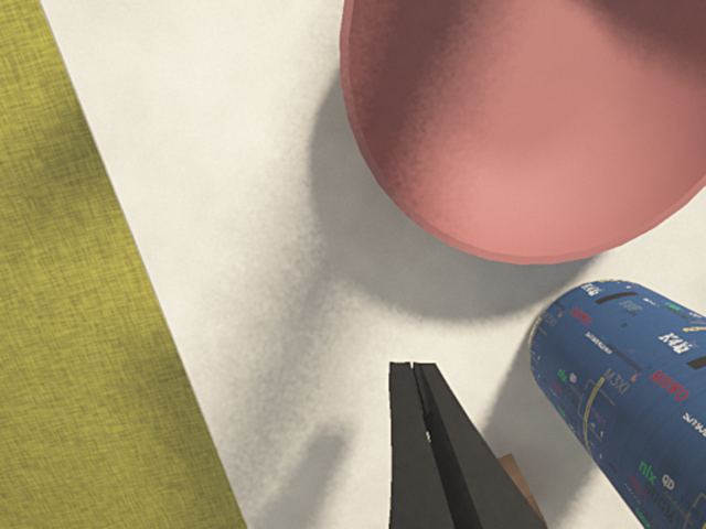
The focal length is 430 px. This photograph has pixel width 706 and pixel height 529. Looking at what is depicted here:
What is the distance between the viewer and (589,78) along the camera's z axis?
16.7 centimetres

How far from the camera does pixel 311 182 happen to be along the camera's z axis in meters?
0.182

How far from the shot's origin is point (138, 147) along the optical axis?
17.9cm

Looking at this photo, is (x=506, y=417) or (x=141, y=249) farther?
(x=506, y=417)

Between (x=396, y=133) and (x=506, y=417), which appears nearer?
(x=396, y=133)

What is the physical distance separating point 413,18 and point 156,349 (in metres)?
1.093

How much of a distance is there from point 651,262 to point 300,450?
0.616ft

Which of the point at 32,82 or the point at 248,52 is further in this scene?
the point at 32,82

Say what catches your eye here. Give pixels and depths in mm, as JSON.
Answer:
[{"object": "can", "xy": [631, 392], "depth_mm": 131}, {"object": "bowl", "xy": [530, 118], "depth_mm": 171}]

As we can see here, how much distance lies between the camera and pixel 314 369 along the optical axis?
0.207 m

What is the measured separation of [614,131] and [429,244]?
0.084m

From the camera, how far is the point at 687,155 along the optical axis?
0.500 ft

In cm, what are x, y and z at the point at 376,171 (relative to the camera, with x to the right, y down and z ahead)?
(0.8, -3.1, 14.5)

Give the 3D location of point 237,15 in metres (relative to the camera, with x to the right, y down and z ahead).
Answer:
(-0.044, -0.095, 0.165)

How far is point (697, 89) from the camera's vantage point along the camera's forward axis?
0.152 meters

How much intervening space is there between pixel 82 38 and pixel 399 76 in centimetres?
12.4

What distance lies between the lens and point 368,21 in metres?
0.145

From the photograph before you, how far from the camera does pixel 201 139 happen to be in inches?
7.00
